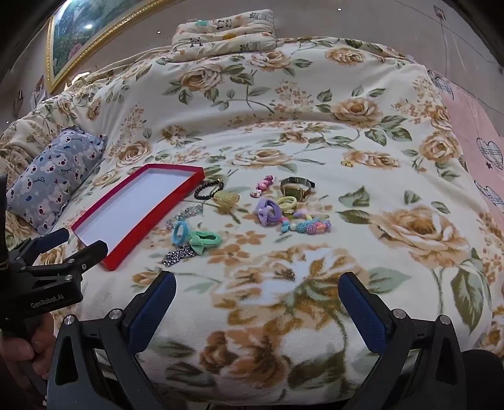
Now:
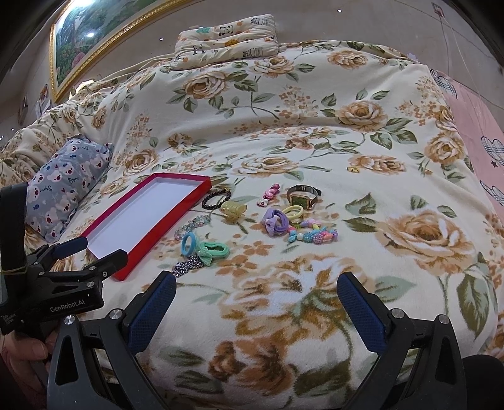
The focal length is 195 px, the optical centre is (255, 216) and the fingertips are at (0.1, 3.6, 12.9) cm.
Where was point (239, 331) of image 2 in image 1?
[231, 320]
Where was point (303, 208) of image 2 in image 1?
[296, 199]
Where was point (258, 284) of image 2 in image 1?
[251, 273]
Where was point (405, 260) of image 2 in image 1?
[399, 253]
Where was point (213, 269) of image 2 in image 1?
[205, 258]
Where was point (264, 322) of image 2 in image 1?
[256, 311]
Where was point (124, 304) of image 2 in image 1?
[117, 300]
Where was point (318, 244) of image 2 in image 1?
[311, 234]
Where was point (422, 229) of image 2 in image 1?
[416, 223]
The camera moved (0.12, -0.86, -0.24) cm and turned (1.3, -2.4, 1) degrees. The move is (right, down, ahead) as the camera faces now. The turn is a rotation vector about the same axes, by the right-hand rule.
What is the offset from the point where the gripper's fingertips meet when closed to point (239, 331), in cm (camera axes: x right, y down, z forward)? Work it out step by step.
In image 1: (231, 320)
Lens distortion: too large to triangulate
Depth by eye ≈ 16.3 cm
Right of the camera ≈ -1.6 cm
Down from the camera ≈ 11.0 cm
From the fingertips = (right, down, depth) - fingertips = (-1.6, 11.0, 16.3) - (0.1, 3.6, 12.9) = (-1.7, 7.4, 3.4) cm
Between the fingers? no
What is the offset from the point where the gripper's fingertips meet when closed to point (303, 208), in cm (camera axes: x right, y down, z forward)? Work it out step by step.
In image 1: (296, 199)
Lens distortion: small
With the camera's turn undone = (296, 199) rotated by (-1.3, 2.4, -1) degrees = (304, 203)
Parallax in y = 203 - 208 = -5 px, too small to triangulate
Depth by eye ≈ 29.9 cm
Right of the camera ≈ 7.5 cm
Down from the camera ≈ -1.3 cm
From the fingertips = (right, down, depth) - fingertips = (7.5, -1.3, 29.9) - (0.1, 3.6, 12.9) = (7.4, -4.9, 17.0) cm
Between the fingers? no
